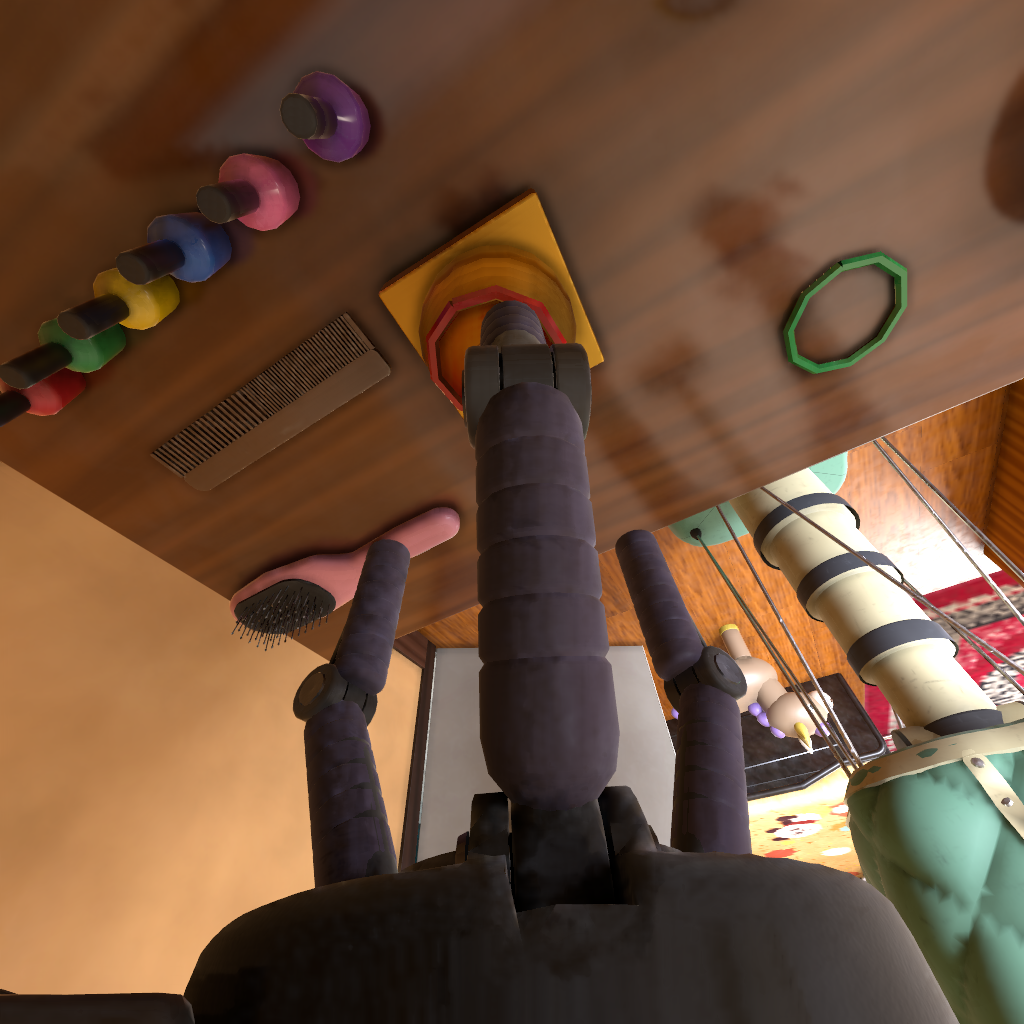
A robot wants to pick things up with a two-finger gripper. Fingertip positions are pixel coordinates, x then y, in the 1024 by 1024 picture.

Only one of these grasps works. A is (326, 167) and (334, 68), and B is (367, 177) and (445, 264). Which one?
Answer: A

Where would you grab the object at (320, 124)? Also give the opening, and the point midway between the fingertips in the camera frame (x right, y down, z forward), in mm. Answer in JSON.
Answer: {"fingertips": [[317, 54], [336, 172]], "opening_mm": 34, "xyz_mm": [-71, -153, 173]}

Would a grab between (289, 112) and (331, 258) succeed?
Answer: No

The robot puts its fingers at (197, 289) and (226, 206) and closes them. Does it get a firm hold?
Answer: No

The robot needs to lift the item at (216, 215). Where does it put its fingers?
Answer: [[226, 144], [272, 240]]

